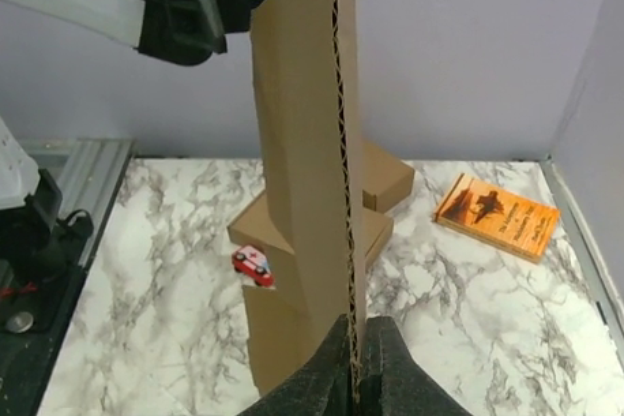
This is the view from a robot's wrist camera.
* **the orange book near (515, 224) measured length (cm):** 17.0
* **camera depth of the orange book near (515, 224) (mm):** 826
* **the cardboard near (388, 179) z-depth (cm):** 82.6
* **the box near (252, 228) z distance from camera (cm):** 76.3
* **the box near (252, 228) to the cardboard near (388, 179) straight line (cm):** 21.8
